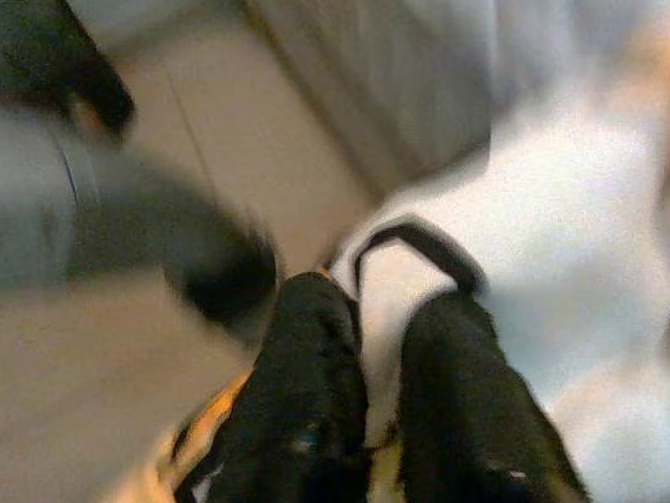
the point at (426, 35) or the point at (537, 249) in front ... the point at (537, 249)
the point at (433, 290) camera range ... 80mm
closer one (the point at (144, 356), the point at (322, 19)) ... the point at (322, 19)
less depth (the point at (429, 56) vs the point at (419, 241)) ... the point at (419, 241)
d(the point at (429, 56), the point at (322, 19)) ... 270mm
